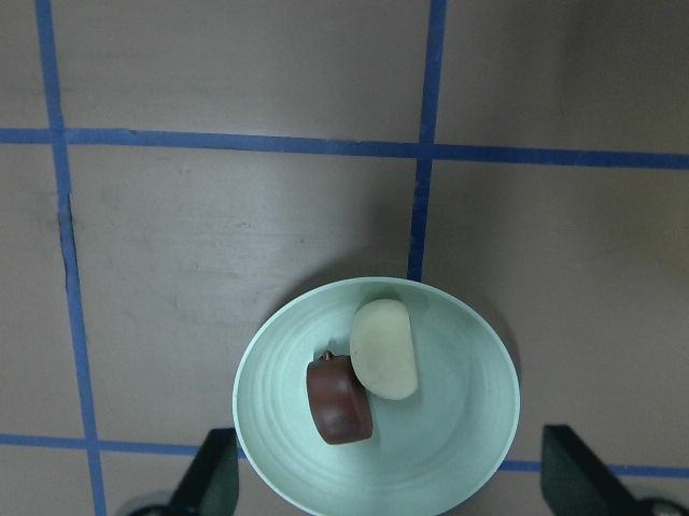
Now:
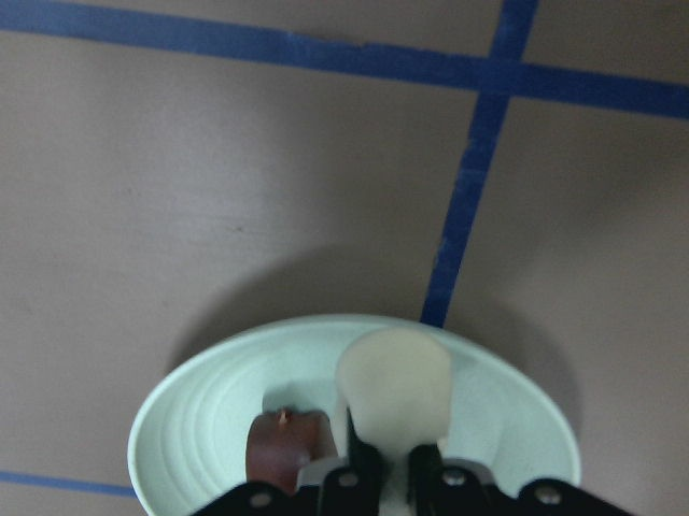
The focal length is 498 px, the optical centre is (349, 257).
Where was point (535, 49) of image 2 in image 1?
[439, 137]
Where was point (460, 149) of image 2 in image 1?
[412, 187]
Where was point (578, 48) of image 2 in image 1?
[458, 135]
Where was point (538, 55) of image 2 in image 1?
[441, 140]
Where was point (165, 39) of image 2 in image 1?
[269, 146]
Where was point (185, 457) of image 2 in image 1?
[265, 404]
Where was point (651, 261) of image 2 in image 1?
[525, 241]
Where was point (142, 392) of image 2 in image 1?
[238, 360]
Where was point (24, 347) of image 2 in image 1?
[169, 332]
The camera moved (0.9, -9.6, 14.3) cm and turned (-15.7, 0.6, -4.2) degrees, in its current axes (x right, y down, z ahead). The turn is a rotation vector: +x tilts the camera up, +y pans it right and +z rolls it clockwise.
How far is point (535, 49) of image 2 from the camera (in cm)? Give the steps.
In image 1: (439, 137)
Lens distortion: small
Without the rotation = (439, 137) rotated by (15.7, -0.6, 4.2) degrees = (458, -13)
Disparity in x = 458 − 535 = -77 px
Pixels from centre = 458 − 349 = 109 px
Depth = (focal length × move right − pixels from centre × move ahead) / disparity = (498 × 0.9 − 109 × 14.3) / (-77) = (448.2 − 1558.7) / (-77) = -1110.5 / (-77) = 14.4 cm
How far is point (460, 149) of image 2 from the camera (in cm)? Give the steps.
In image 1: (412, 187)
Lens distortion: small
Without the rotation = (412, 187) rotated by (15.7, -0.6, 4.2) degrees = (422, 44)
Disparity in y = 44 − 149 = -105 px
Pixels from centre = 44 − 257 = -213 px
Depth = (focal length × move down − pixels from centre × move ahead) / disparity = (498 × (-9.6) − (-213) × 14.3) / (-105) = (-4780.8 − (-3045.9)) / (-105) = -1734.9 / (-105) = 16.5 cm
